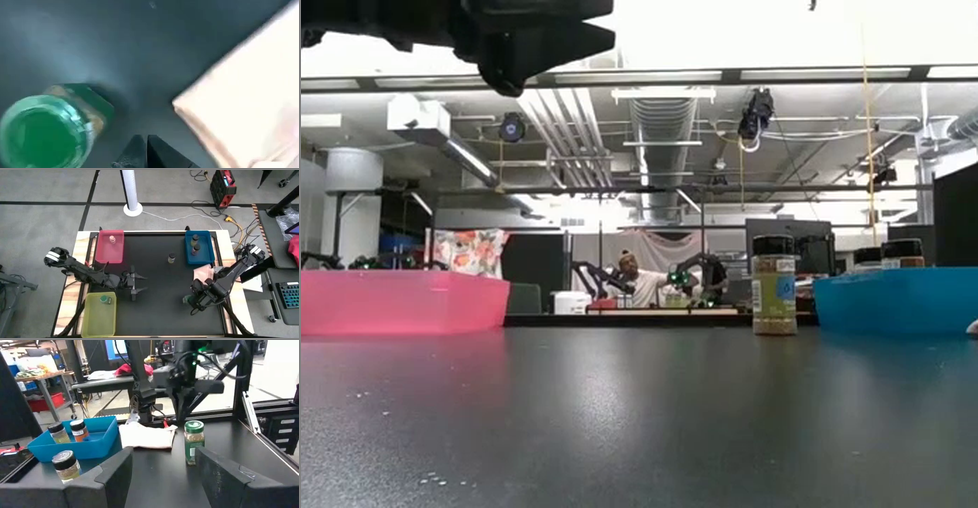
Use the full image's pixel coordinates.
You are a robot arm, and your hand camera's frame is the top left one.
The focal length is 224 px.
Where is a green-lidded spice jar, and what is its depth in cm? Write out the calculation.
Location: (44, 144)
Edge pixels: (15, 102), (86, 156)
Apparent size = sqrt((86 - 15)^2 + (156 - 102)^2) = 89 px
Physical size: about 4.4 cm
Distance from the camera = focal length * physical size / apparent size = 224 * 4.4 / 89 = 11.1 cm
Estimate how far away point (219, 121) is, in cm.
20.3
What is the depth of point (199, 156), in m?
0.220
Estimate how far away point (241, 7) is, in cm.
20.1
